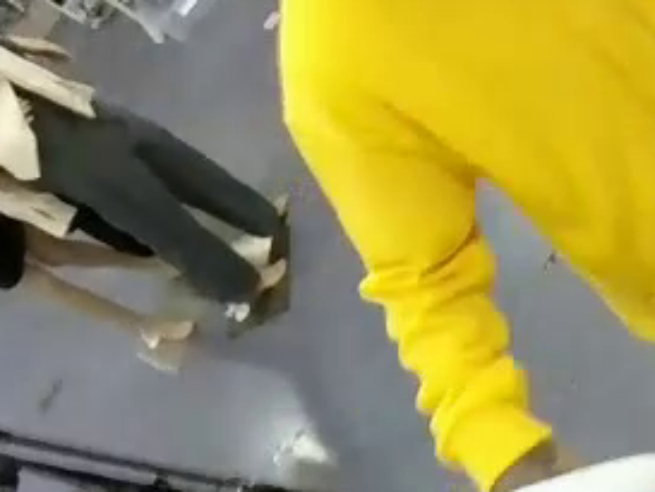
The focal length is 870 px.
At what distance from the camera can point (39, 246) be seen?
8.230 ft

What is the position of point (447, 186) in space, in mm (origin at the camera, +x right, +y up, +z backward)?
(101, 52, -736)

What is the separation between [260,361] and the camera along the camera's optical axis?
105.69 inches

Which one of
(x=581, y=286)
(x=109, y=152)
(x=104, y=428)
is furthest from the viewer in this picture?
(x=104, y=428)

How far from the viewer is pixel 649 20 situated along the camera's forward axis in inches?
26.43

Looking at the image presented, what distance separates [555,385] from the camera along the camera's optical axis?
6.454 feet

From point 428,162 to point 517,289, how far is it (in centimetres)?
150.3

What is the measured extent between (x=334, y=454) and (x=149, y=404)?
91.8 centimetres

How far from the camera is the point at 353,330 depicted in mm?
2470

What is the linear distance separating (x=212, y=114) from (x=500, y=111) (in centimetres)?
291.4

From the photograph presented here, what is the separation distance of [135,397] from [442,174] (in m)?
2.519

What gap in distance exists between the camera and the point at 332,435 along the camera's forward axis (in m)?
2.358

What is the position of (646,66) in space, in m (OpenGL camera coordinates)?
(0.264, 0.157, -0.688)

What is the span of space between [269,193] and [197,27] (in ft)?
4.273

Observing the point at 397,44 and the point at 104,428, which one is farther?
the point at 104,428

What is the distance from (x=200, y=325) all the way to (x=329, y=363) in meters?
0.653

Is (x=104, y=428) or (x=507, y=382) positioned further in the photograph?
(x=104, y=428)

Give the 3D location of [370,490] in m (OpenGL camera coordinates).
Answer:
(0.111, -0.633, -2.194)

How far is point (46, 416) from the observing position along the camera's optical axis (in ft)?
11.223

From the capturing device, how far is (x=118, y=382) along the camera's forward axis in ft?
10.354

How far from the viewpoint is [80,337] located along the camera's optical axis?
346.8 cm

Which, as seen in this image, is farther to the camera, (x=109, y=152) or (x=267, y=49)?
(x=267, y=49)

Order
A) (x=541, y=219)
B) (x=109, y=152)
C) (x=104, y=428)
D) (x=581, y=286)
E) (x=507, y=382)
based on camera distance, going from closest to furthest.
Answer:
(x=507, y=382)
(x=541, y=219)
(x=581, y=286)
(x=109, y=152)
(x=104, y=428)
